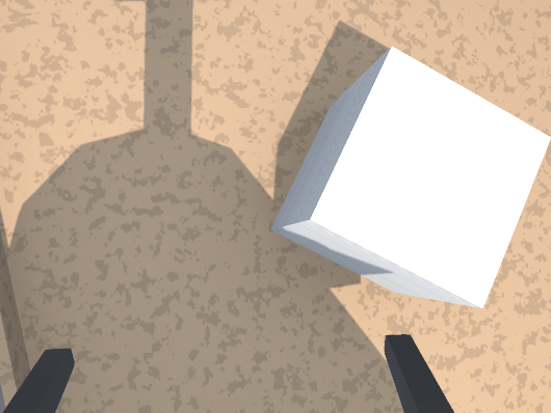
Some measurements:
camera range to the spot at (140,10) (inches): 6.9
measured depth of the tray at (186,176) (inches): 6.8
the tray at (186,176)–the spot at (277,243) distance (inches): 1.6
spatial distance the cube at (414,183) to the spot at (89,300) (inches): 4.4
farther of the cube at (414,183) and the spot at (277,243): spot at (277,243)
camera proximity the spot at (550,73) vs the spot at (174,243): spot at (174,243)
the spot at (174,243) ↔ the spot at (503,386) distance (inches): 5.5
